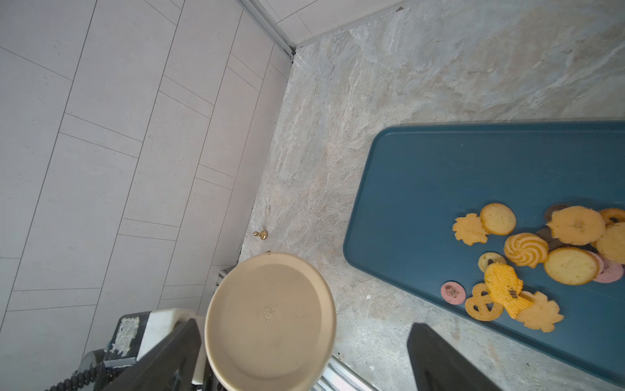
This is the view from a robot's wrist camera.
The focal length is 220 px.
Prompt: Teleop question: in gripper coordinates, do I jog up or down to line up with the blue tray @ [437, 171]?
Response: down

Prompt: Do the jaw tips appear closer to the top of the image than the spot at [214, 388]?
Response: yes

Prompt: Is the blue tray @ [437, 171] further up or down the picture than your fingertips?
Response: up

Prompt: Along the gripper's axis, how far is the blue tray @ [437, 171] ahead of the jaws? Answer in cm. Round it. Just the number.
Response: 30

